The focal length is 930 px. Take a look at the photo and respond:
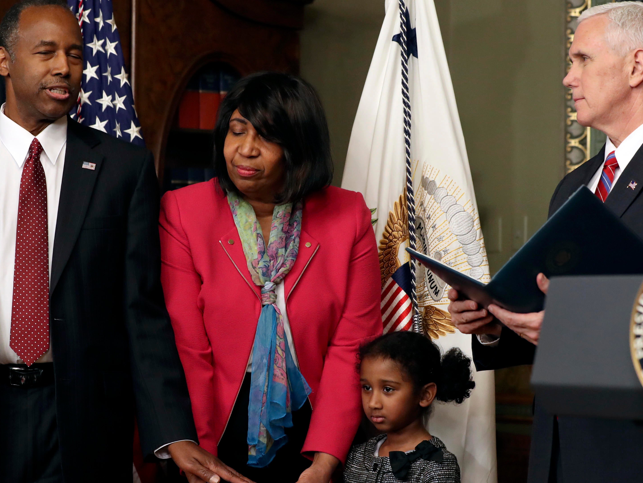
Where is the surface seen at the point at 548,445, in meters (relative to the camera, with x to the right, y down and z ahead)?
(0.45, 0.41, 1.86)

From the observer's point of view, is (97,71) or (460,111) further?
(460,111)

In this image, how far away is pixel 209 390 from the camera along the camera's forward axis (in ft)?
7.53

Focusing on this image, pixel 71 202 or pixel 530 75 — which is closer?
pixel 71 202

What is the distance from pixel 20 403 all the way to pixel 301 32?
269cm

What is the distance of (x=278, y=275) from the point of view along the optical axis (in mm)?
2347

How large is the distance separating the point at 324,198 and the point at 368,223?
136 mm

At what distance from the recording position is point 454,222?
317 centimetres

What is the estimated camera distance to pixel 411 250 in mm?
1875

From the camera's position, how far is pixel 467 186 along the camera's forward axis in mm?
3247

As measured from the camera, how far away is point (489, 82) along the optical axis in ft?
13.3

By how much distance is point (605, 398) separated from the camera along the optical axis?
1084mm

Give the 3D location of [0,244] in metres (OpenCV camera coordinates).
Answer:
(-0.71, 0.01, 2.05)

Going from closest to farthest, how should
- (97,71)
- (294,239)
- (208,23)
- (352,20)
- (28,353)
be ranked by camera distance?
(28,353), (294,239), (97,71), (208,23), (352,20)

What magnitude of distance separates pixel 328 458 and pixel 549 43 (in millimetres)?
2169

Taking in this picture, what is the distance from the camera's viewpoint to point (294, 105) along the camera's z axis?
7.87ft

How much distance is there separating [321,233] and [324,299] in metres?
0.18

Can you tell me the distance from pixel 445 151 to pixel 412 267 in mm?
456

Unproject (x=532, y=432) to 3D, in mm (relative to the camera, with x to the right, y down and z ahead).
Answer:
(465, 420, 2057)

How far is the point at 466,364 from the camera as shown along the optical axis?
8.94 feet

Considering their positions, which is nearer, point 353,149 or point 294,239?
point 294,239

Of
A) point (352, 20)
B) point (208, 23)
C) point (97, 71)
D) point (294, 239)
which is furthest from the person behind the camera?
point (352, 20)

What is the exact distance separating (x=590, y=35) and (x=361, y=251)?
31.3 inches
